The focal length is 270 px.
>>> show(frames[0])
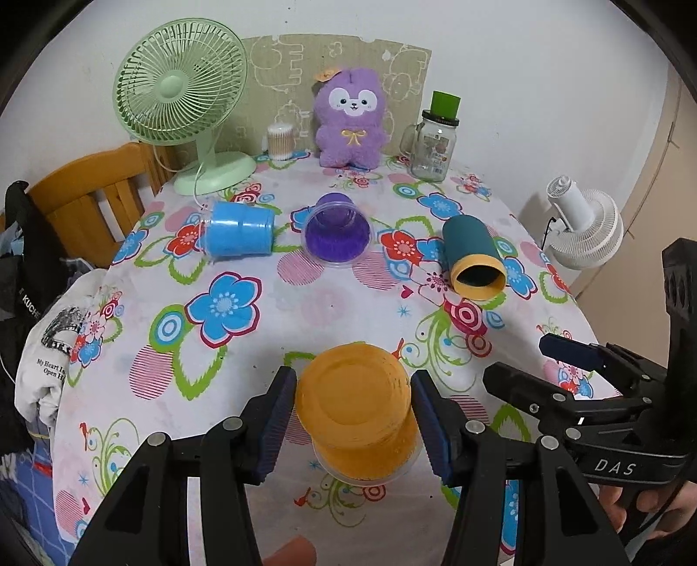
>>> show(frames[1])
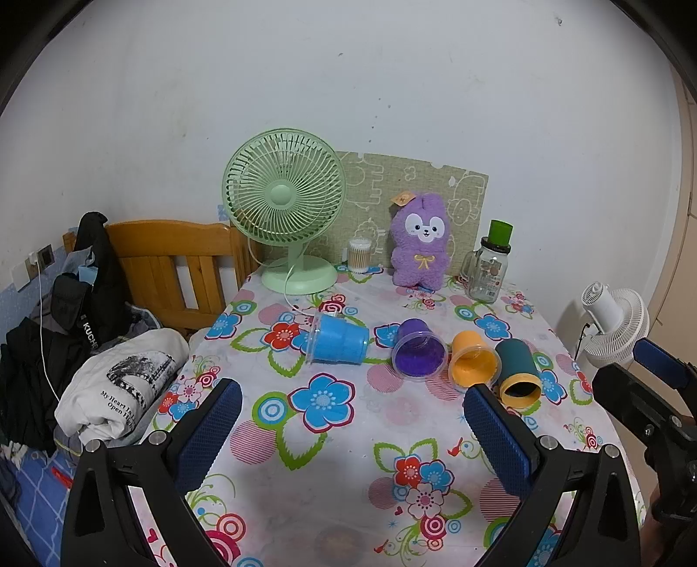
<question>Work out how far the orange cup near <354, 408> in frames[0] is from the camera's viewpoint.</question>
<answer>about 98 mm</answer>
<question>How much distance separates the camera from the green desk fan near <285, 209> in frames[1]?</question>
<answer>about 414 mm</answer>
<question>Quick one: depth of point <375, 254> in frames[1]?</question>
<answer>about 680 mm</answer>
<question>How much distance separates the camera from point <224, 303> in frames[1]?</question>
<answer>about 753 mm</answer>
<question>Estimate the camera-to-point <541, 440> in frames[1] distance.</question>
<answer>about 63 mm</answer>
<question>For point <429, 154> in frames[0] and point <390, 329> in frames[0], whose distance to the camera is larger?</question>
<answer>point <429, 154> in frames[0]</answer>
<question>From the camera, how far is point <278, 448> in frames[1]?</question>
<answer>about 262 mm</answer>
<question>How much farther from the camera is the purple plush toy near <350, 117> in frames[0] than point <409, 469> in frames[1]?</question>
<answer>154 mm</answer>
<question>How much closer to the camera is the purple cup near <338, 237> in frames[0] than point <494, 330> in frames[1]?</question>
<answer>157 mm</answer>
